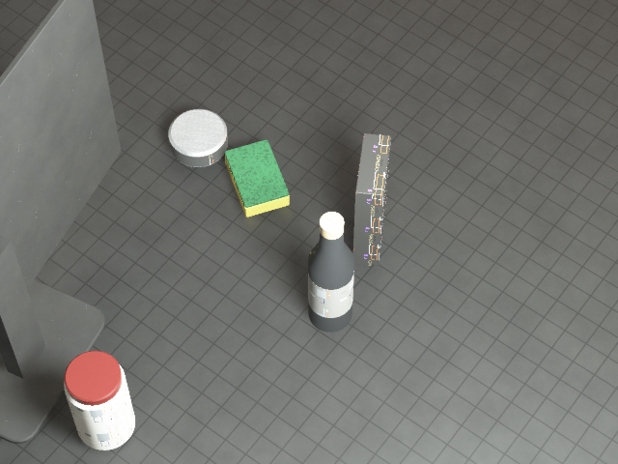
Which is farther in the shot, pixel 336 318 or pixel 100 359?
pixel 336 318

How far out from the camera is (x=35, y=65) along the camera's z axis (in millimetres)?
1726

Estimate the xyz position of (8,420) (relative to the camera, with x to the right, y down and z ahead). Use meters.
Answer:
(-0.392, 0.245, 1.954)

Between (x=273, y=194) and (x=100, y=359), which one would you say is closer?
(x=100, y=359)

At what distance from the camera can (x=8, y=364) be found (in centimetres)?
196.9

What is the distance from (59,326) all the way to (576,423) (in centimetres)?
70.1

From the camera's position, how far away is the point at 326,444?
194.5 cm

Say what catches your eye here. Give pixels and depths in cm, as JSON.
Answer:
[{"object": "sponge", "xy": [257, 178], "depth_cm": 212.9}, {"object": "jar", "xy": [99, 400], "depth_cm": 182.2}]

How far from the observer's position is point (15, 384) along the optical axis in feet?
6.501

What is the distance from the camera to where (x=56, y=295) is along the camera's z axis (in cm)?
205.3

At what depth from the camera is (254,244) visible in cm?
210.7

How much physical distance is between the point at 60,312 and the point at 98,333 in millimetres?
63

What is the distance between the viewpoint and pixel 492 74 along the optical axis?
2264mm

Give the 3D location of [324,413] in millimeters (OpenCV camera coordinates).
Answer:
(21, 237, 1969)

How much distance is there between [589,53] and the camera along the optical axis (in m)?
2.285

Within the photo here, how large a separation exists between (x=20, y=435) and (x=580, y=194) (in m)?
0.851

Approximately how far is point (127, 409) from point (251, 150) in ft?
1.488

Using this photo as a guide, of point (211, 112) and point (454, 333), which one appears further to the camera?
point (211, 112)
